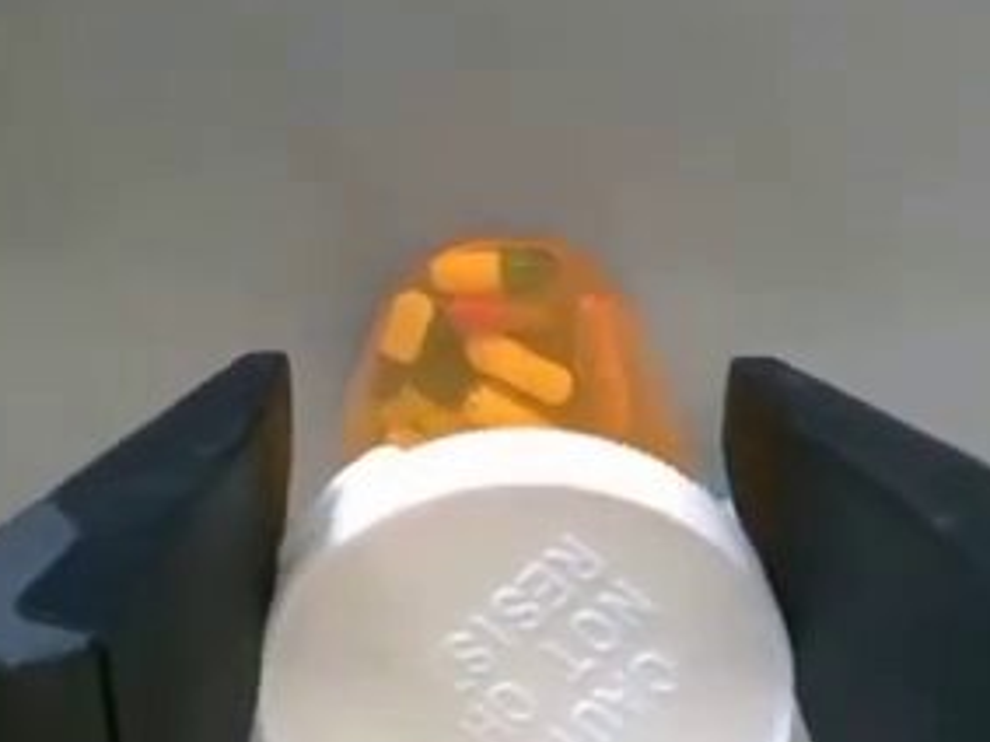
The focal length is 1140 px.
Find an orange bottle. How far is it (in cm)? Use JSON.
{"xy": [512, 565], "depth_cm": 8.8}
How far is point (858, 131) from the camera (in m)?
0.145
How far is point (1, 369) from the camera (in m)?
0.164
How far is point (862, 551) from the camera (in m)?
0.081
